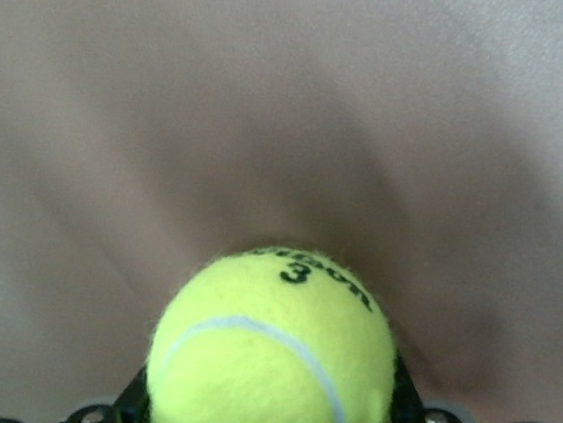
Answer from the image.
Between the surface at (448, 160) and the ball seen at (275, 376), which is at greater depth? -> That's the surface at (448, 160).
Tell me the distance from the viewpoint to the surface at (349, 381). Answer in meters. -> It's roughly 0.115 meters from the lens.
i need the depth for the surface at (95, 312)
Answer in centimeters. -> The camera is 18.6 centimeters from the surface at (95, 312).
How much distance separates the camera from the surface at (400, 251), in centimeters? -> I'd say 14.5 centimeters.
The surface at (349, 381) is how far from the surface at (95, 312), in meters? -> Just about 0.110 meters.
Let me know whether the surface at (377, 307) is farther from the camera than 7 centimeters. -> yes
